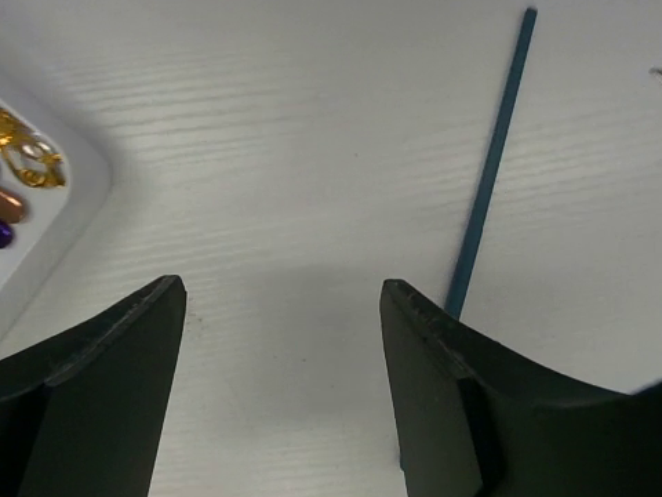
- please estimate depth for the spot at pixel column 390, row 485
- Its depth is about 22.1cm.
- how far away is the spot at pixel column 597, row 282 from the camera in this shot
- It's roughly 21.0cm from the lens.
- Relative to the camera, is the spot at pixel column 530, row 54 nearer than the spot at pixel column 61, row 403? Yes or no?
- no
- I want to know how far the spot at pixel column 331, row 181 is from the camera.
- 20.2cm or so.
